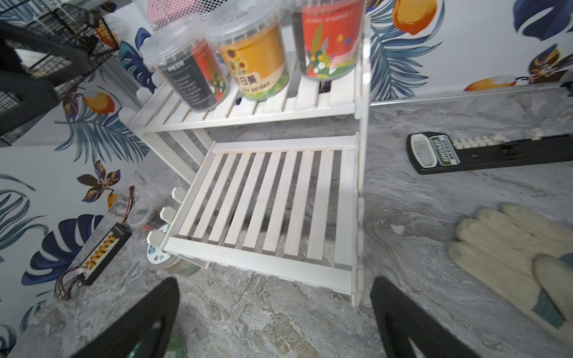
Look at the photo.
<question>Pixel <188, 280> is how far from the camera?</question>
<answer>42.7 cm</answer>
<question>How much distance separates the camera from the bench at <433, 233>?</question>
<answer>33.8 cm</answer>
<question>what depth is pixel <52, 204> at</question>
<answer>57.0 cm</answer>
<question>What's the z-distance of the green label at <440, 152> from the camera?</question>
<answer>39.5 cm</answer>
